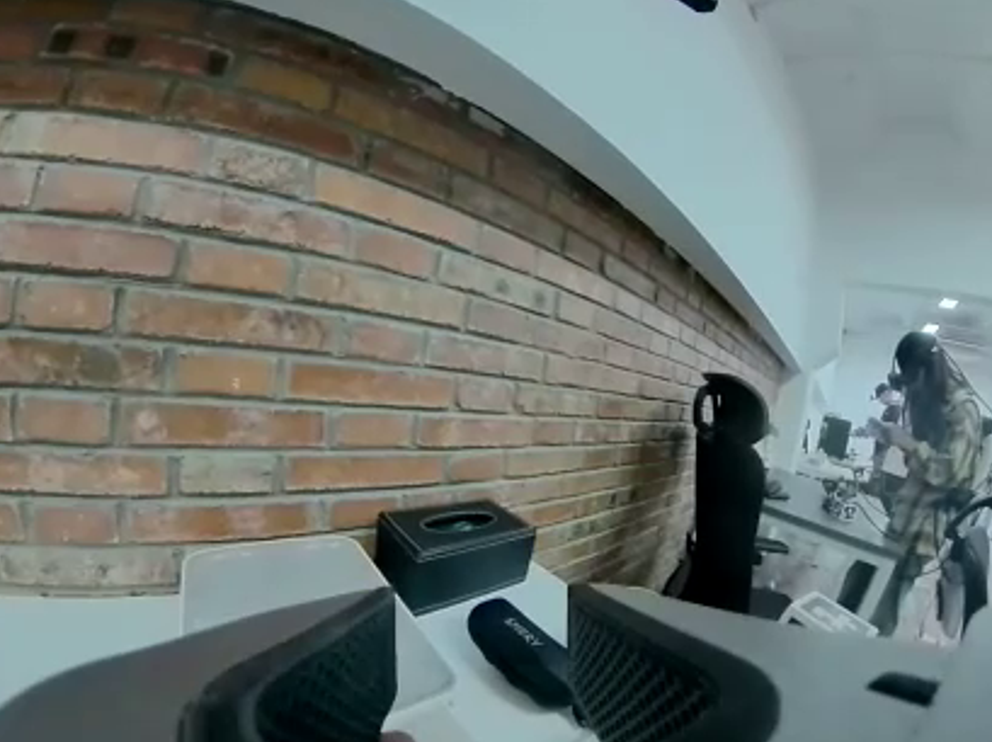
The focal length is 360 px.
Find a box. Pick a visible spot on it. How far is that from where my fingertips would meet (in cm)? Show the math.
Where the fingertips would meet: pixel (502, 580), depth ≈ 11.0 cm
Box: pixel (440, 556), depth ≈ 42.1 cm
Ahead = object depth - fingertip depth = 42.1 - 11.0 = 31.1 cm
Right of the fingertips ≈ -5.3 cm
Down from the fingertips ≈ 12.1 cm
Straight-line distance = √(ahead² + right² + down²) = √(31.1² + (-5.3)² + 12.1²) = 33.8 cm
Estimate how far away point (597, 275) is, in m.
0.68
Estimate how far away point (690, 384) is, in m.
1.05
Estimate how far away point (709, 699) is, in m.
0.05
